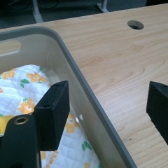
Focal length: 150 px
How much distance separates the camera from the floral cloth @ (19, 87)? ~9.1 in.
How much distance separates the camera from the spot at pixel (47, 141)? ~3.0 in.
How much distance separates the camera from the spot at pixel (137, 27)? ~16.9 in.
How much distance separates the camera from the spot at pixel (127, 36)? ~15.4 in.
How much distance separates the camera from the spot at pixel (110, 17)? ~17.2 in.
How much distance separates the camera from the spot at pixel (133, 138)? ~9.2 in.
